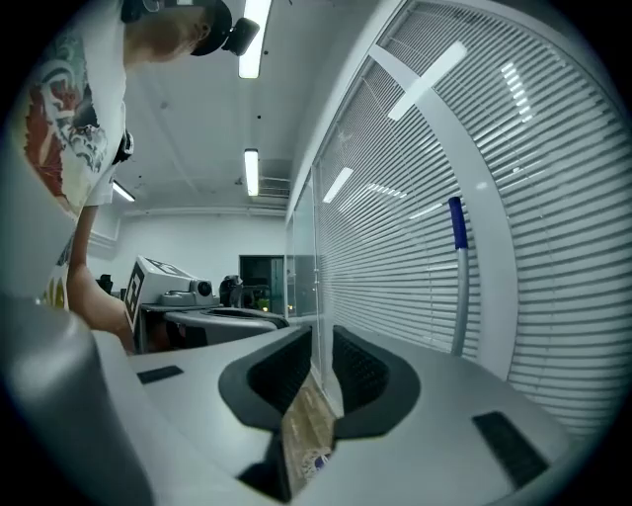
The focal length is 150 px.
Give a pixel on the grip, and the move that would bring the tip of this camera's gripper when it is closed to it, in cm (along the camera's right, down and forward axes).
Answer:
(456, 226), offset (40.8, -13.1, 23.3)

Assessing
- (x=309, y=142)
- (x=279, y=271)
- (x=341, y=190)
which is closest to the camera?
(x=341, y=190)

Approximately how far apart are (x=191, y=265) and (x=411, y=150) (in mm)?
5032

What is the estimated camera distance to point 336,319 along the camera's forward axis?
1112mm

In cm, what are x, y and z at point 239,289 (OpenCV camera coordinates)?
(-164.9, 74.4, 286.7)

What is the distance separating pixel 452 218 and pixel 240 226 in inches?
180.77

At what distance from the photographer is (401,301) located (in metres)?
0.550

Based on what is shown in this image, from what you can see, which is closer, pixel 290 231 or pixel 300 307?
pixel 300 307

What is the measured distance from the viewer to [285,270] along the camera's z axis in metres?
4.317

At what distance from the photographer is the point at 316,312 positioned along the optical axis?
1540 mm

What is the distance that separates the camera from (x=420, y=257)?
0.476 meters

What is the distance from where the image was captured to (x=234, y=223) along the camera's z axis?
397.1 centimetres

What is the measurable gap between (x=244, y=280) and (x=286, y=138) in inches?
151.48

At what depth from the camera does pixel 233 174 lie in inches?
129.49

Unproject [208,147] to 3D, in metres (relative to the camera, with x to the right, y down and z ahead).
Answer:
(-2.330, -2.250, 2.359)

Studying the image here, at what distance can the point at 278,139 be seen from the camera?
2.657 meters

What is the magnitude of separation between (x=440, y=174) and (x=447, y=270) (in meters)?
0.308
